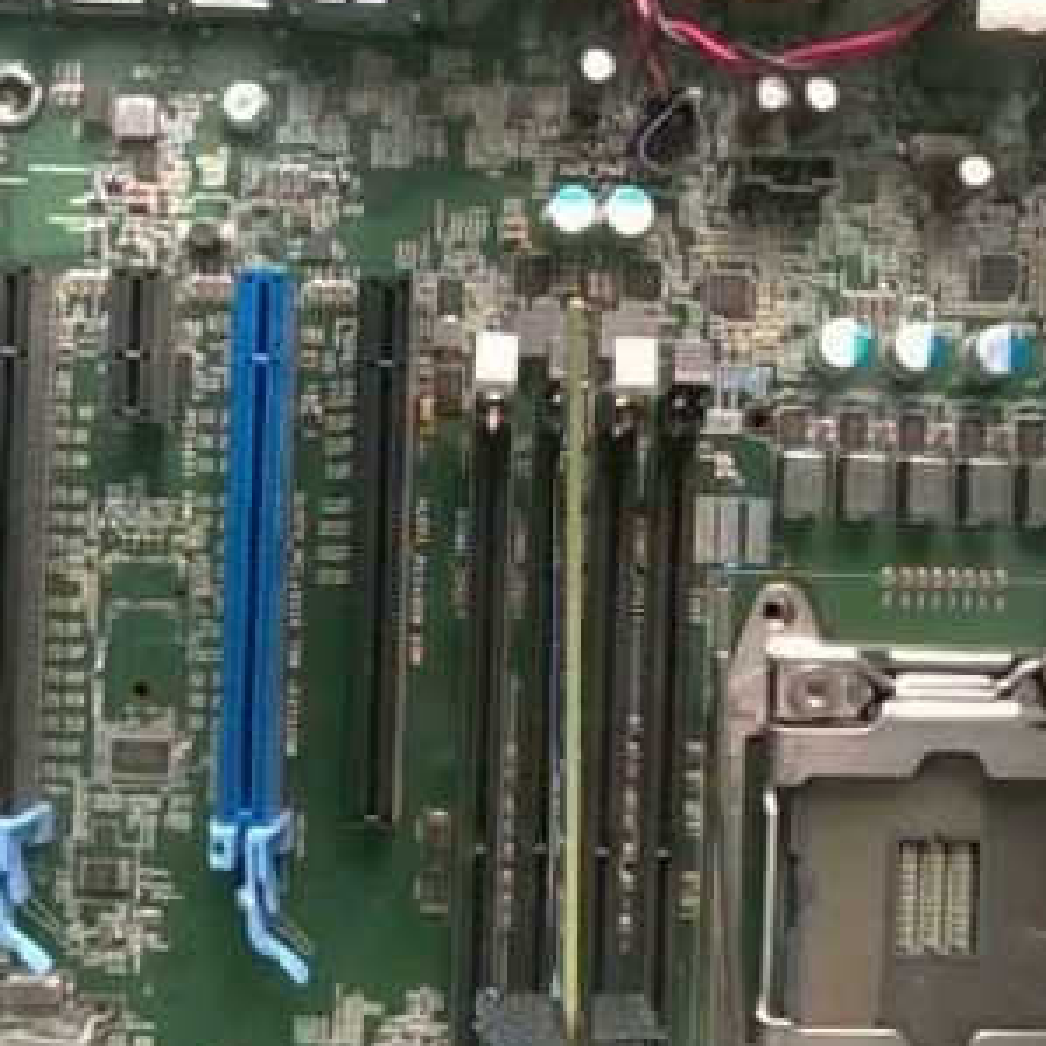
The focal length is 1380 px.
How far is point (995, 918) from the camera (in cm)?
23.5
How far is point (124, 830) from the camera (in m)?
0.235
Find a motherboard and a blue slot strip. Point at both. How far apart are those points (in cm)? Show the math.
Motherboard: pixel (306, 550), depth ≈ 23.6 cm
Blue slot strip: pixel (250, 823), depth ≈ 22.6 cm
Difference across the image ≈ 4.5 cm
Depth difference = 23.6 − 22.6 = 1.0 cm
Straight-line distance = √(difference across the image² + depth difference²) = √(4.5² + 1.0²) = 4.6 cm
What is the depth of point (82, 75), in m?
0.236
